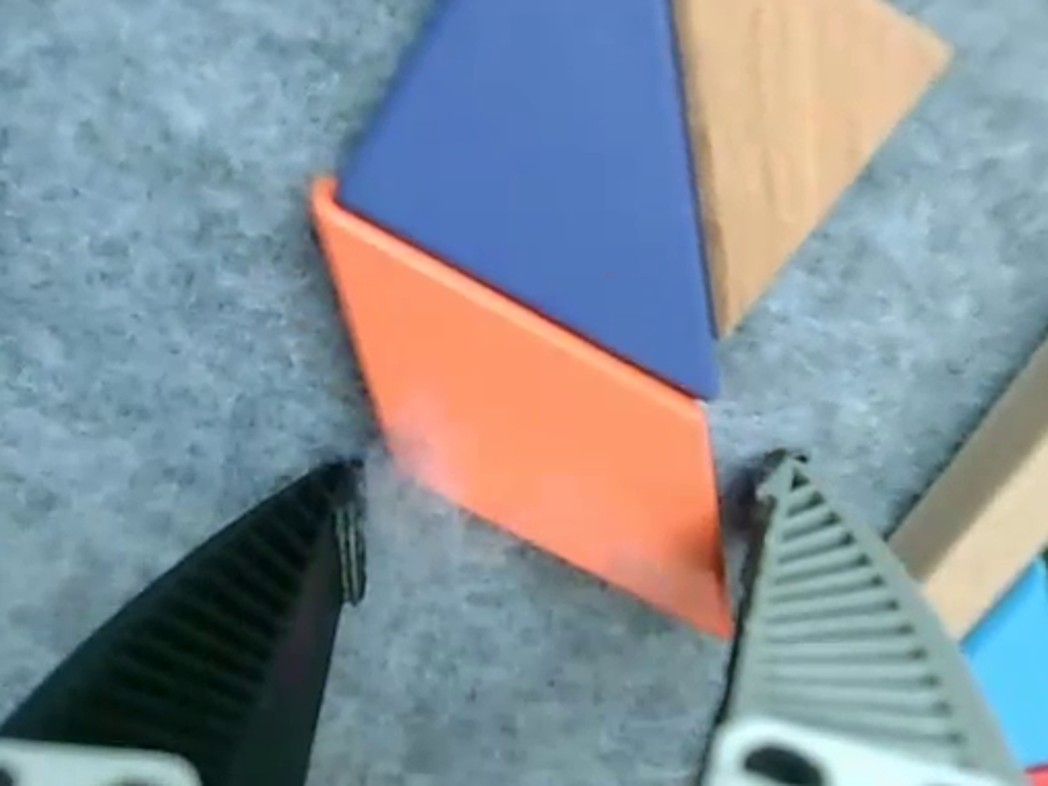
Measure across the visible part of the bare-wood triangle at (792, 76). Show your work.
True size: about 2.3 cm
Edges: (687, 91), (950, 54)
Size in the image = sqrt((950 - 687)^2 + (91 - 54)^2) = 266 px
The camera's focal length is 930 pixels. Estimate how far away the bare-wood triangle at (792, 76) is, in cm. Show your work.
Distance from the camera = focal length * true size / size in the image = 930 * 2.3 / 266 = 8.0 cm
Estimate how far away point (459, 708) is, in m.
0.130
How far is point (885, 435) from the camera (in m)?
0.111
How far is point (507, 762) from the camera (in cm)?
13.4
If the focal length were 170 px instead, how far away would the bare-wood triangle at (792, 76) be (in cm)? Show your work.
Distance from the camera = focal length * true size / size in the image = 170 * 2.3 / 266 = 1.5 cm
